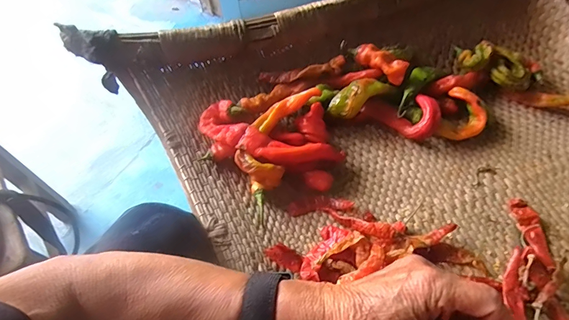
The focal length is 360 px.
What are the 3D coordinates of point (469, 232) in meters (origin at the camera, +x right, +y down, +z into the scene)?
(0.207, 0.081, 0.400)

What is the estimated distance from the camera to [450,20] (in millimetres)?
522

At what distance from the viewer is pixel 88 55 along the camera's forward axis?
414 mm

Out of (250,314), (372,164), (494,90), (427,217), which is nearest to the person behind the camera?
(250,314)

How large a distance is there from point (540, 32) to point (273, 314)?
58.0cm

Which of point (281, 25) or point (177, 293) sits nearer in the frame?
point (177, 293)

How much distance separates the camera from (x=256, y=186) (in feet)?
1.348

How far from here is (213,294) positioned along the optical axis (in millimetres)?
255

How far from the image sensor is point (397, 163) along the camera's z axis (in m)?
0.453

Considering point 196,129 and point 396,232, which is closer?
point 396,232

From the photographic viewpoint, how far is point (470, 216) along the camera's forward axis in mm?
410

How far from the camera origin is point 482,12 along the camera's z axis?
0.528m

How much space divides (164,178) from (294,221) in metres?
0.564

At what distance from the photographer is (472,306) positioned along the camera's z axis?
225 mm

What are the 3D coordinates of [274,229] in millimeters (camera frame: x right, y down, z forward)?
(-11, 80, 409)

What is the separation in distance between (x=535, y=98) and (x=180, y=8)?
1.116 meters

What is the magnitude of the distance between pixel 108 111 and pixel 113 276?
93.9 cm

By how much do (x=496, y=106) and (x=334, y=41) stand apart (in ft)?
0.816

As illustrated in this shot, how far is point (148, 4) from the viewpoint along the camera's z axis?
4.118 ft

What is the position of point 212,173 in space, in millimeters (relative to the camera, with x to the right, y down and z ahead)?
(-85, 17, 426)

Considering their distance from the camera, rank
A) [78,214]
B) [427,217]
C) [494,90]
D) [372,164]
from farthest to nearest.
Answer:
[78,214], [494,90], [372,164], [427,217]

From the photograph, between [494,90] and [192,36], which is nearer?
[192,36]

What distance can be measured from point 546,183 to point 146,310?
1.519 ft
